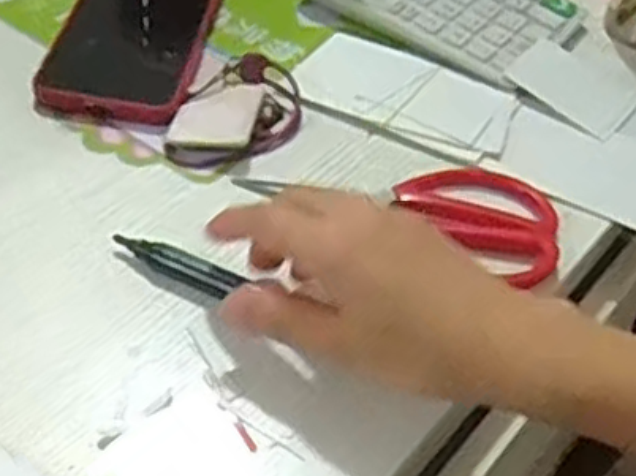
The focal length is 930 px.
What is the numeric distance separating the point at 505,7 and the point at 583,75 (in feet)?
0.23

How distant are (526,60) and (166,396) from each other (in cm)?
32.5

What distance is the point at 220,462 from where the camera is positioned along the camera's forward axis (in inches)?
14.19

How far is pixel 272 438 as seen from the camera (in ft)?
1.22

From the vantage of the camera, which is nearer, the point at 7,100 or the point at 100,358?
the point at 100,358

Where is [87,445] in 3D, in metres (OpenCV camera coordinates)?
(-0.090, 0.081, 0.358)

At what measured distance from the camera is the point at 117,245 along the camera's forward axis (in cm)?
43.6

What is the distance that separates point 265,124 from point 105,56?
0.29m

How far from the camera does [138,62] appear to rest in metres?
0.76

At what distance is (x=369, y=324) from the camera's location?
0.35 m

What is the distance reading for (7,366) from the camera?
38.3 cm

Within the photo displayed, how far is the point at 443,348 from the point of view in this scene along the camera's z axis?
0.34m

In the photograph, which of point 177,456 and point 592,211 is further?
point 592,211

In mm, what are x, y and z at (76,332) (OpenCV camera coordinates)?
(-104, 42, 401)

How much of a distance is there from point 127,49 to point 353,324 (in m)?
0.48

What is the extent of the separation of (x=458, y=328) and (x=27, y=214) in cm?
22.6

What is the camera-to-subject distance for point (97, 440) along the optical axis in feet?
1.18

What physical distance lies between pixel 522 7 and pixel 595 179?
0.509ft

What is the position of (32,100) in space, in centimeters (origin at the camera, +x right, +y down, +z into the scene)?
(-15.2, -7.2, 50.8)

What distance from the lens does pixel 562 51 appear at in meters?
0.59
